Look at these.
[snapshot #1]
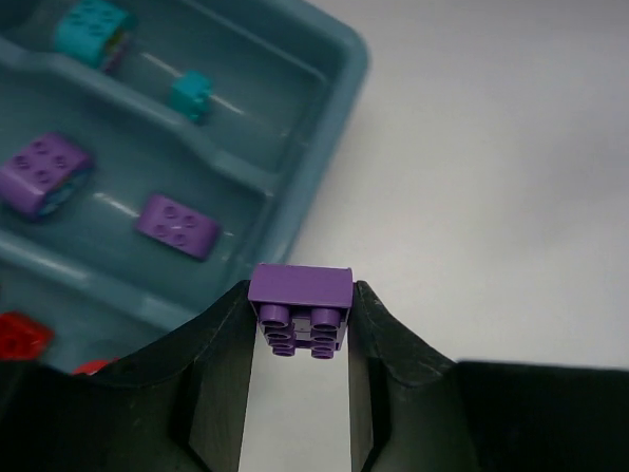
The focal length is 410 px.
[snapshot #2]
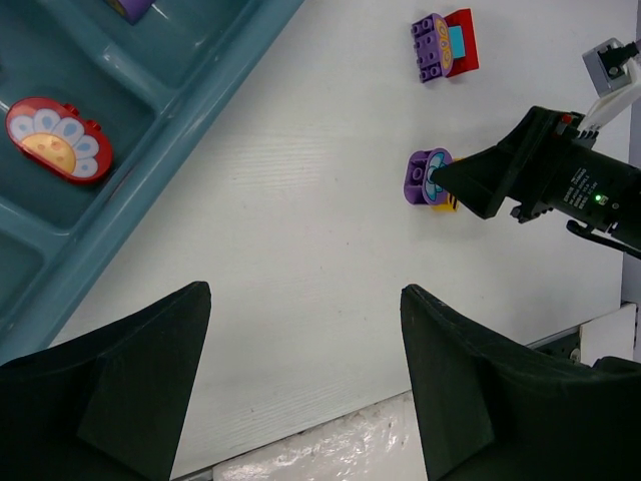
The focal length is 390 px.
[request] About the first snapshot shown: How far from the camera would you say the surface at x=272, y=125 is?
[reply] 14.8 inches
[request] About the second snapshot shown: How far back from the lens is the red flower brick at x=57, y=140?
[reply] 9.9 inches
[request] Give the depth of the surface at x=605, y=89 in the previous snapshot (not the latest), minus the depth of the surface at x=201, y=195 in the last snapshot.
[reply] 8.1 inches
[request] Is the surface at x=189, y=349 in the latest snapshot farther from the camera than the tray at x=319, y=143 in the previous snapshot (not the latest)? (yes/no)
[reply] No
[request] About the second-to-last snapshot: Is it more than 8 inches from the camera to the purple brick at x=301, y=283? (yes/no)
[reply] No
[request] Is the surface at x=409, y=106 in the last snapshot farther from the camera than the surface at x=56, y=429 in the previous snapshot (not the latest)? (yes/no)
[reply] Yes
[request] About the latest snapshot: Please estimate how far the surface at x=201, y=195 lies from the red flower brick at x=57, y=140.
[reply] 4.5 inches
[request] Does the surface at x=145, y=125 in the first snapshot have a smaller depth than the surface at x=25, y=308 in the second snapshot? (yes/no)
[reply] No
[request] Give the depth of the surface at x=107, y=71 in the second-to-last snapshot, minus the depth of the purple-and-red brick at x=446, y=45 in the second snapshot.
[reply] -2.8 inches
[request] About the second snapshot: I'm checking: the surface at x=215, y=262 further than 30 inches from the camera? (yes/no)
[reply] No
